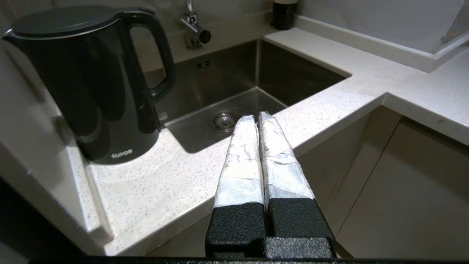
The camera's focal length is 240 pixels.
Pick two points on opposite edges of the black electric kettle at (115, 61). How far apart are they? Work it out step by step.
True size ≈ 19.2 cm
Endpoints: (56, 103), (162, 29)
Size in pixels = √((162 - 56)² + (103 - 29)²) = 129 px
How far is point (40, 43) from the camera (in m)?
0.283
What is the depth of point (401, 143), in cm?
63.4
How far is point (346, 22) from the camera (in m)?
0.796
